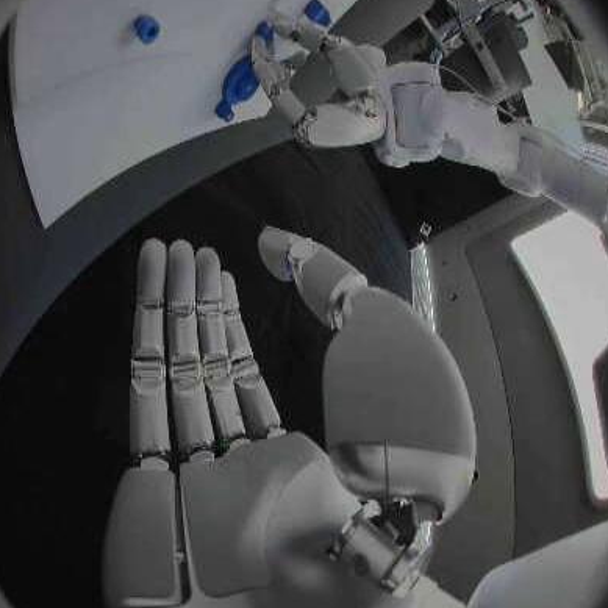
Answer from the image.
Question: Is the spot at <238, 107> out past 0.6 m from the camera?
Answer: no

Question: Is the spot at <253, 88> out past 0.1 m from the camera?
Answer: yes

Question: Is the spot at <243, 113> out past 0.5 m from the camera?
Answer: no

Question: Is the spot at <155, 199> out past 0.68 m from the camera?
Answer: no

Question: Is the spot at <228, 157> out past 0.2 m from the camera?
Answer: yes

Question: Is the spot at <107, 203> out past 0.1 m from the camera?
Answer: yes

